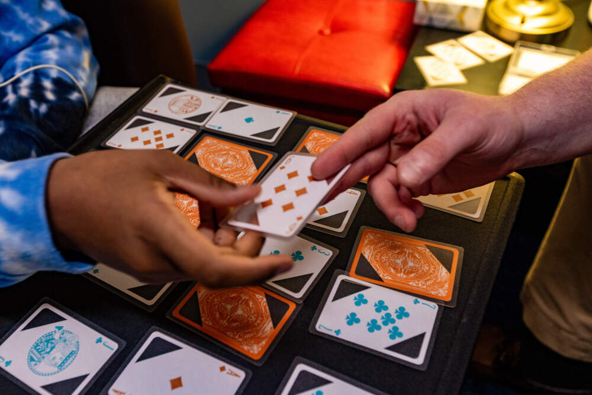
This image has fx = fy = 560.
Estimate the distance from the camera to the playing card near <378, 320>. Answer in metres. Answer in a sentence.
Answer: The range from the camera to the playing card near <378, 320> is 0.411 meters.
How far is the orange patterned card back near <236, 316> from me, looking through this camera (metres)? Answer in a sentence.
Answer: The picture puts the orange patterned card back near <236, 316> at a depth of 0.417 meters.
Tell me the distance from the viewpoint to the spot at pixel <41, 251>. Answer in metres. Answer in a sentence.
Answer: The distance between the camera and the spot at pixel <41, 251> comes out to 0.378 meters.
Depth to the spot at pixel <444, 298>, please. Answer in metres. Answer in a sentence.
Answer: Relative to the camera, the spot at pixel <444, 298> sits at a depth of 0.418 meters.
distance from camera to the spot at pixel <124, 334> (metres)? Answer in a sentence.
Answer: The distance between the lens and the spot at pixel <124, 334> is 0.411 meters.
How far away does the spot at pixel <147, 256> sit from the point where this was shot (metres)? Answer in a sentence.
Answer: The spot at pixel <147, 256> sits 0.365 meters from the camera.
